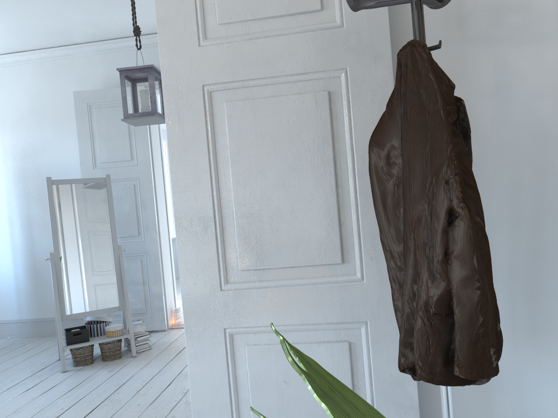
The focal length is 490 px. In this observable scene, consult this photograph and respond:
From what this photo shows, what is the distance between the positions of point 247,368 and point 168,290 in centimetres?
350

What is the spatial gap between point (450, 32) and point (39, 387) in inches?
133

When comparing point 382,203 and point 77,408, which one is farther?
point 77,408

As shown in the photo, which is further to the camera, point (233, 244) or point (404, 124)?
point (233, 244)

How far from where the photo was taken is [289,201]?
1.40 meters

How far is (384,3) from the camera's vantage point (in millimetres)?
1139

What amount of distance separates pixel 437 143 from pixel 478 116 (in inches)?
21.4

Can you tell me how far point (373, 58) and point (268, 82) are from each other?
0.30m

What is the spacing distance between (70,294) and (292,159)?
10.1 feet

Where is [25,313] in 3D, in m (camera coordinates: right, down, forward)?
(-2.57, 1.07, 4.90)

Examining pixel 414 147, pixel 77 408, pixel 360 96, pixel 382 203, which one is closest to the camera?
pixel 414 147

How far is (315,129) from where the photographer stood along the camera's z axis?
138 centimetres

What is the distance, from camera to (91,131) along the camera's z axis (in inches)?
181

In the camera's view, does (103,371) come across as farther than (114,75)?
No

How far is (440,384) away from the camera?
979mm

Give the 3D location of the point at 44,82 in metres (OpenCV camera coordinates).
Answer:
(-2.33, -1.26, 4.83)

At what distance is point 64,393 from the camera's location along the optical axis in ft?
10.4

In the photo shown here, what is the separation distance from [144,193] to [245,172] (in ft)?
11.2

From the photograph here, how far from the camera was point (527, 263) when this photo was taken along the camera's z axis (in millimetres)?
1394

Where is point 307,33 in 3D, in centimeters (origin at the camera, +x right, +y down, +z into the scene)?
(8, -50, 138)

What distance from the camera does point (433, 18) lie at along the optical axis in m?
1.42

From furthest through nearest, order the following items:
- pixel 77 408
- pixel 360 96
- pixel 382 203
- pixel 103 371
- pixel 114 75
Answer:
pixel 114 75, pixel 103 371, pixel 77 408, pixel 360 96, pixel 382 203

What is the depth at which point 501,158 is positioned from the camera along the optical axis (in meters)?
1.40
